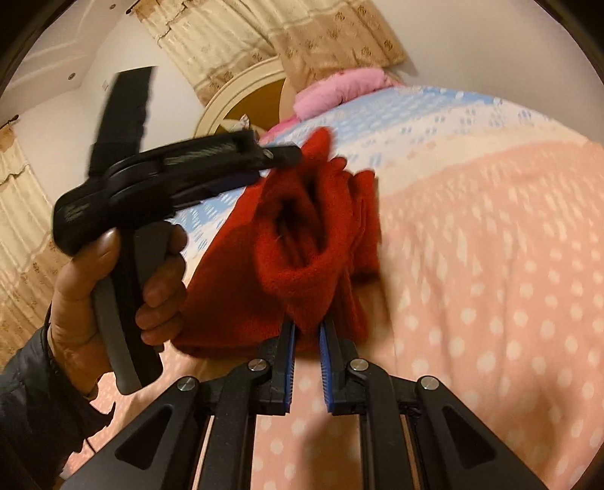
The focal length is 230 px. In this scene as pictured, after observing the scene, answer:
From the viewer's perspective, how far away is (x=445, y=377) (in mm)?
91

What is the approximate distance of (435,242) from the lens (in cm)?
15.7

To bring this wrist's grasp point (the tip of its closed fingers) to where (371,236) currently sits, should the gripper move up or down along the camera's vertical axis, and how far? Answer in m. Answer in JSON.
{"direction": "up", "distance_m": 0.056}

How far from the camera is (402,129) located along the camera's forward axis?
13.83 inches

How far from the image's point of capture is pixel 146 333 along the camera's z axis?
0.106 meters

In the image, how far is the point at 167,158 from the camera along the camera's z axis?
76mm

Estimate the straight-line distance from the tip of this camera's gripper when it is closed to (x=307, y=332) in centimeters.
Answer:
2.8

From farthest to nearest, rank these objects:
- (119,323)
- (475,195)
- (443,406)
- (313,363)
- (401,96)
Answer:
(401,96)
(475,195)
(313,363)
(119,323)
(443,406)

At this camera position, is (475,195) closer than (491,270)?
No

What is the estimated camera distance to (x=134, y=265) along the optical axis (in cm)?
10.1

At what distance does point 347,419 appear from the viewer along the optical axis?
10.3cm

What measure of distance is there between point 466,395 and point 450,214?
0.145 m

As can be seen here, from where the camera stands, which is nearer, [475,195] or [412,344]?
[412,344]

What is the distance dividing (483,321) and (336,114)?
90.5cm

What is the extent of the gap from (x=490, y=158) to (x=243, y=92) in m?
1.685

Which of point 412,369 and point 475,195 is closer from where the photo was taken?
point 412,369

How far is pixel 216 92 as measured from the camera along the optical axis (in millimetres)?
1312

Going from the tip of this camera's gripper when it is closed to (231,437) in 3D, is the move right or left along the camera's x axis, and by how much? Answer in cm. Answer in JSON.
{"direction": "left", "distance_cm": 1.9}

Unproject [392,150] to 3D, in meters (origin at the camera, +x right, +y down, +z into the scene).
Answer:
(0.132, -0.164, 0.307)

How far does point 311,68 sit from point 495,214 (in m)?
1.597

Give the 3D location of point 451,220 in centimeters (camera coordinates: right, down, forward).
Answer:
(12.0, -3.2, 16.3)

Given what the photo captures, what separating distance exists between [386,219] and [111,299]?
221 millimetres

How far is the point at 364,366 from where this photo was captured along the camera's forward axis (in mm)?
73

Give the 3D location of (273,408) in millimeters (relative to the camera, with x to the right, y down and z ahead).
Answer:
(-10, 47, 63)

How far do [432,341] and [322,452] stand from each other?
86 mm

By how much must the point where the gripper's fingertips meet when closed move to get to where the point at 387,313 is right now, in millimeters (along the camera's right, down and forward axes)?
(53, -2, 13)

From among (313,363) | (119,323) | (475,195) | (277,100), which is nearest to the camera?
(119,323)
